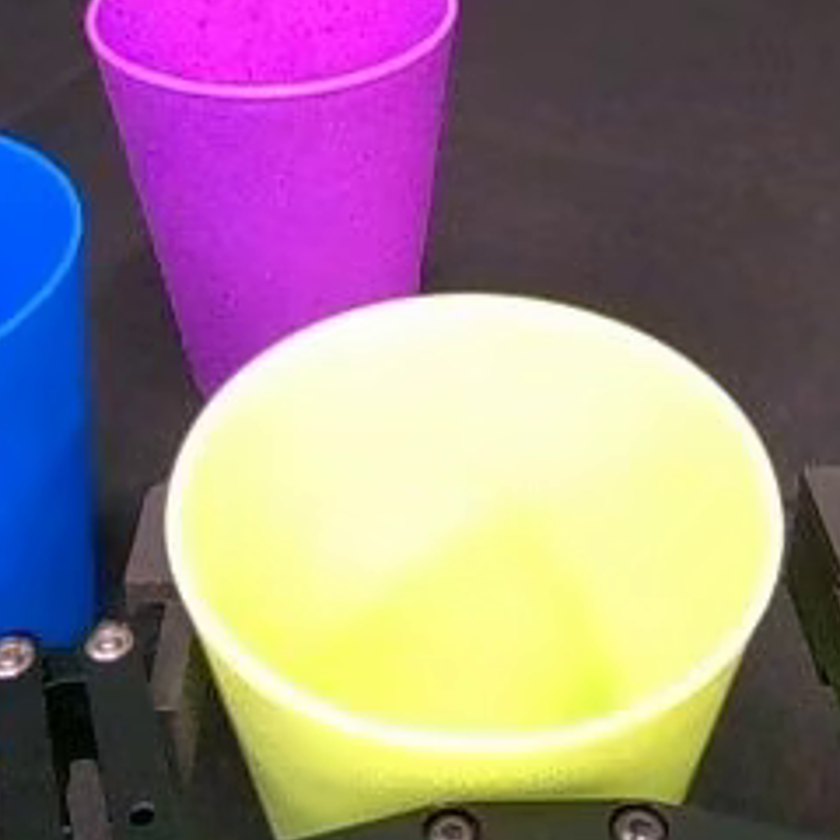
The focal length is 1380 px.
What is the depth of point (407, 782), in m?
0.139
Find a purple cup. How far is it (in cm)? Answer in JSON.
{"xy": [278, 57], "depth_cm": 27.7}
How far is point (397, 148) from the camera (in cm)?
22.9
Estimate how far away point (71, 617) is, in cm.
21.1
